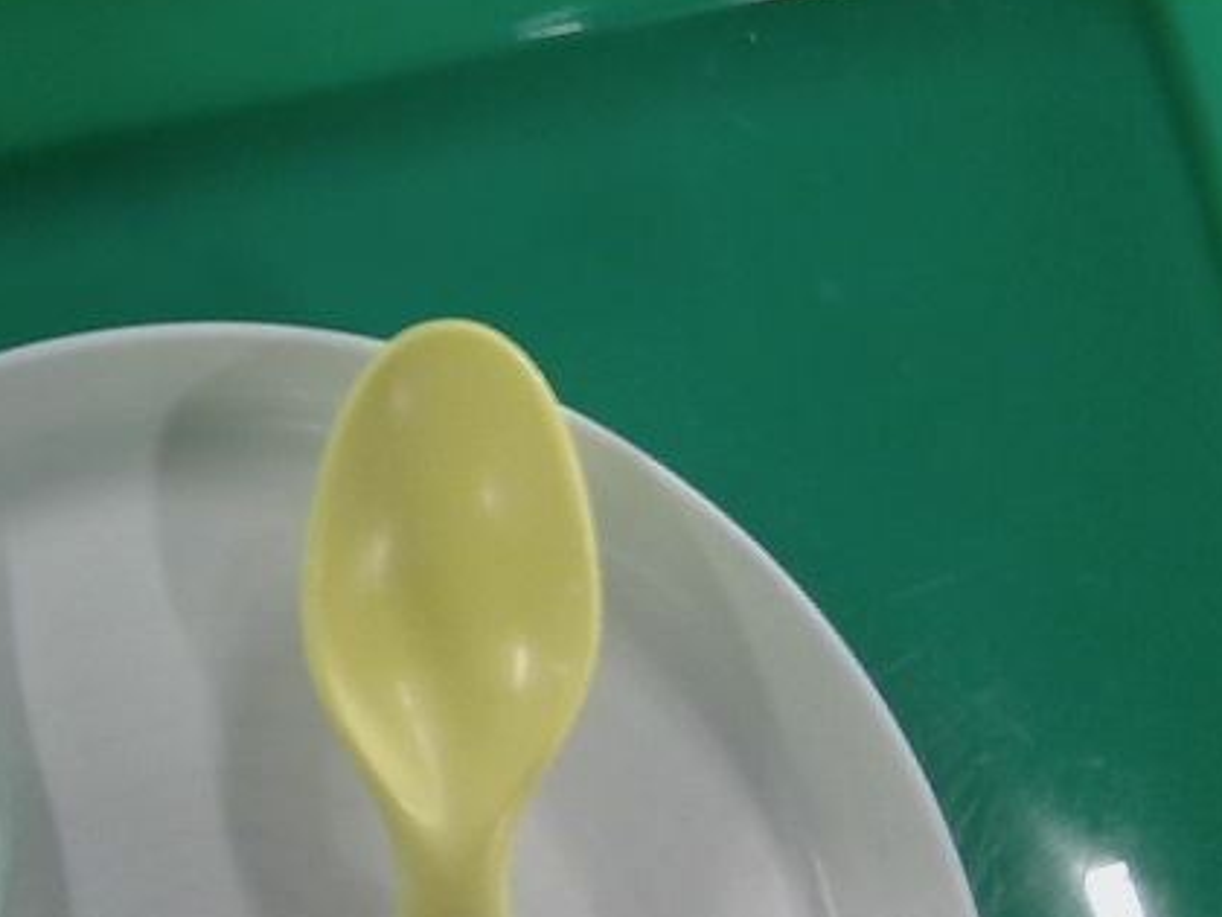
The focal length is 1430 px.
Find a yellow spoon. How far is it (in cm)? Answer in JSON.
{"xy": [449, 566], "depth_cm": 17.4}
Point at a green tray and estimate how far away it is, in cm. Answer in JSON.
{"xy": [810, 71], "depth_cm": 20.7}
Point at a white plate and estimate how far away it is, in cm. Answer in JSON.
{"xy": [740, 880], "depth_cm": 18.7}
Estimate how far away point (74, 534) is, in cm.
18.8
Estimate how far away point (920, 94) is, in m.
0.208
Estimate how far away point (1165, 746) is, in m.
0.197
